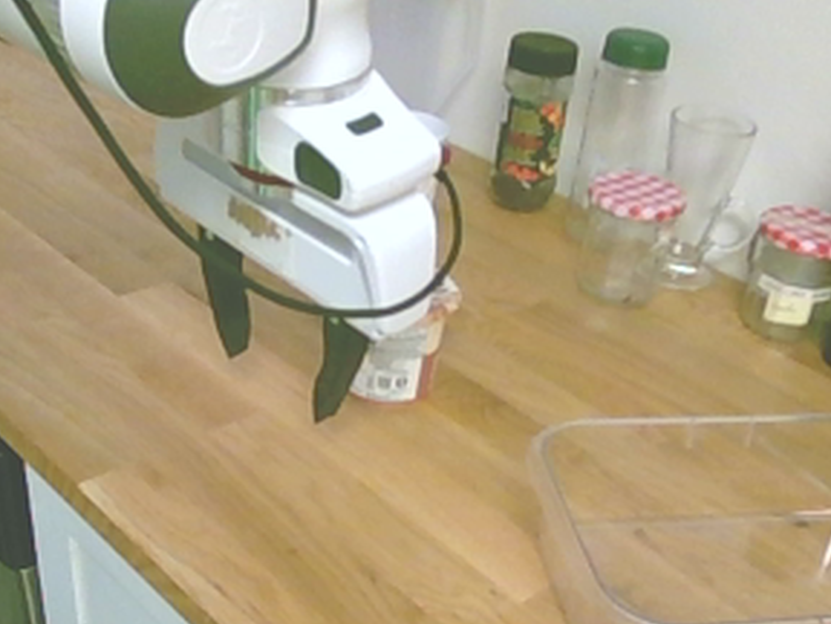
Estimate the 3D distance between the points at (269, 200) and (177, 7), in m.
0.18
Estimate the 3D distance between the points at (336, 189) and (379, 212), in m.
0.03
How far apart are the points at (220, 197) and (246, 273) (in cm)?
6.7
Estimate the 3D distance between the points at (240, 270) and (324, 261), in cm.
10.9
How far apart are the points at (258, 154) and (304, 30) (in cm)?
8.7
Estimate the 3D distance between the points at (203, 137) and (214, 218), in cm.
4.8
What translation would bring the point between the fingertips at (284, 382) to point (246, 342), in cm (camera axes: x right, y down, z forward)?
-2.6, -2.8, 1.5
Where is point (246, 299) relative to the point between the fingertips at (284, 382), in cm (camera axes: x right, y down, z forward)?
-2.3, -5.2, -0.9
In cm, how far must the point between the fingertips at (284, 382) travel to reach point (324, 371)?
6.5
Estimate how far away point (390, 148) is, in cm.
55.4
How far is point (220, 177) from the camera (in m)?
0.63
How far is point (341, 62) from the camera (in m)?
0.54
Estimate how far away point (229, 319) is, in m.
0.71
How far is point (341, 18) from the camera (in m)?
0.53
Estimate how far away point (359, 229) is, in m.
0.56
